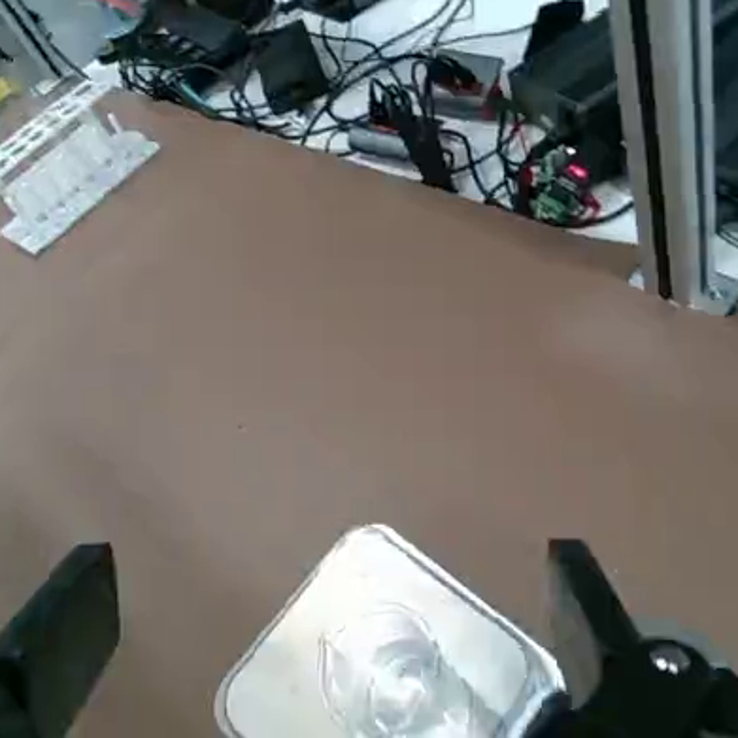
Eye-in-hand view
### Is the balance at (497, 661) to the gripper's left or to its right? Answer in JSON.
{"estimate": "right"}

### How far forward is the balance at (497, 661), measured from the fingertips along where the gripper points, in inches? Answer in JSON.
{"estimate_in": 8.4}

